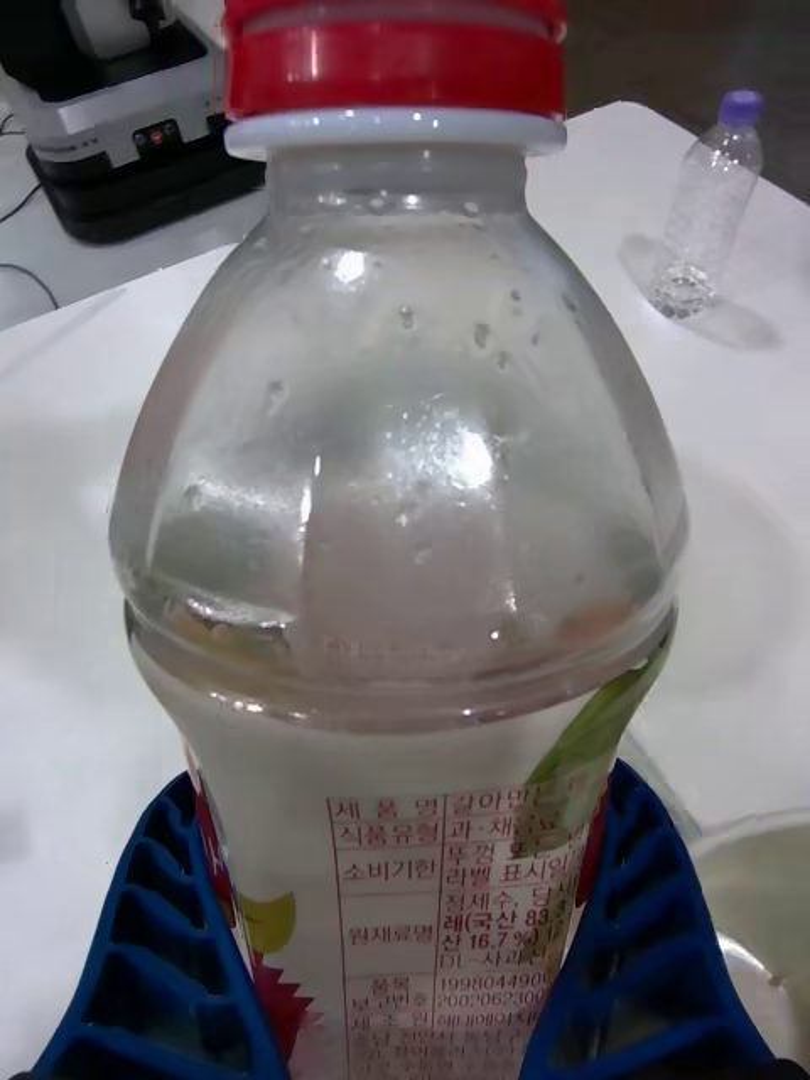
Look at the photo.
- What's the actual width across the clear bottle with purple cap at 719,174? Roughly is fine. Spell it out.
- six centimetres
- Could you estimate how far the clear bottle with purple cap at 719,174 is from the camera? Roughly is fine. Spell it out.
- fifty-eight centimetres
